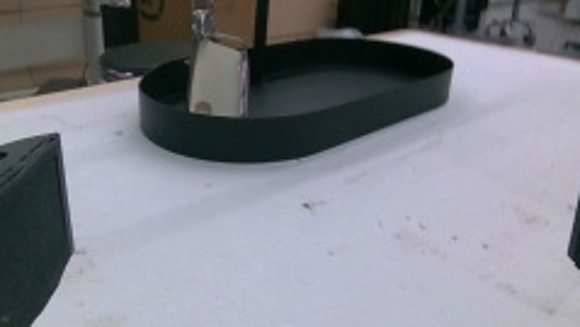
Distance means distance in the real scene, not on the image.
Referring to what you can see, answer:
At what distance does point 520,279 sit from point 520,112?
0.826 feet

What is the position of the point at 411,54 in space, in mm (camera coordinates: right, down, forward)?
(120, -109, 522)

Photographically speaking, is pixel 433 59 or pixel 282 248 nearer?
pixel 282 248

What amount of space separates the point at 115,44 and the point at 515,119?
2.37 meters

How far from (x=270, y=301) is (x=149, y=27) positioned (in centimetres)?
247.7

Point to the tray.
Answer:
(360,95)

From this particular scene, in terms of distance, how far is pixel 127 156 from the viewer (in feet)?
1.07

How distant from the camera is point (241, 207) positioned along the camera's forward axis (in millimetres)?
274

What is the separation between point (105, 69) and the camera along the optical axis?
4.083 ft

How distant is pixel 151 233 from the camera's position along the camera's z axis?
0.25 metres

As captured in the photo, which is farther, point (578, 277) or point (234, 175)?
point (234, 175)

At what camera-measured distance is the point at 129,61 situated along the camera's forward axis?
127.0 centimetres

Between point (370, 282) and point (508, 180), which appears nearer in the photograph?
point (370, 282)

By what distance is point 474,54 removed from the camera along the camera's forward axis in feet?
2.13

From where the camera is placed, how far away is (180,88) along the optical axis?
42.8cm

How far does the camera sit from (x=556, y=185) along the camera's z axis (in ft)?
1.06

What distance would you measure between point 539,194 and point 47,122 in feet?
1.07

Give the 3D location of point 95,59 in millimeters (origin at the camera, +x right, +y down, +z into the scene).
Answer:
(-724, -389, 1900)
